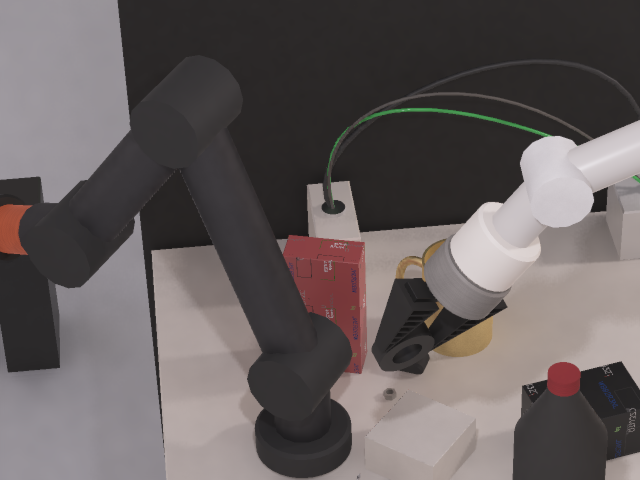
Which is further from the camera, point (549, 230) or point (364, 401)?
point (549, 230)

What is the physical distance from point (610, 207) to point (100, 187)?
713mm

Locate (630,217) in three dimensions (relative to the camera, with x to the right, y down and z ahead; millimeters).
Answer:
(365, -26, 2618)

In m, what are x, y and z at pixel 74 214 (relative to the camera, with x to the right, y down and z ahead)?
(-0.252, -0.026, 2.288)

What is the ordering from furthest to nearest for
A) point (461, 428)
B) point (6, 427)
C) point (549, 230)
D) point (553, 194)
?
point (6, 427) > point (549, 230) > point (461, 428) > point (553, 194)

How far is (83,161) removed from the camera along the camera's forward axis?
4.370m

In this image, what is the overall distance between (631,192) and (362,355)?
0.395 meters

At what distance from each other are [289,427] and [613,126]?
587 mm

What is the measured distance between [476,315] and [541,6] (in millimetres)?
575

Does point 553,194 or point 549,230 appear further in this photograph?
point 549,230

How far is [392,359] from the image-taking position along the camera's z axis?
2162 mm

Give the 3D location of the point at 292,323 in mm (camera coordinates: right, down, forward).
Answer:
(-28, 86, 2301)

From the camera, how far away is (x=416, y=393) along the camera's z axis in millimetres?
2418

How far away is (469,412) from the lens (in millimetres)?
2462

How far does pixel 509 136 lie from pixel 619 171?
65.8cm

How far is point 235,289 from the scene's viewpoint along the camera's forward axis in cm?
229.2

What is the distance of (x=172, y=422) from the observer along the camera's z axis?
2.465 meters

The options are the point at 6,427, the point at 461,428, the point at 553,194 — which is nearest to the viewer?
the point at 553,194

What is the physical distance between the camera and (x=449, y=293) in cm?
207.8

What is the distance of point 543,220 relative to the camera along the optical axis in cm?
201.4

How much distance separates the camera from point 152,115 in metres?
2.179

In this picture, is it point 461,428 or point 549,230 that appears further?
point 549,230

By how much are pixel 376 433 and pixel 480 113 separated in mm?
460
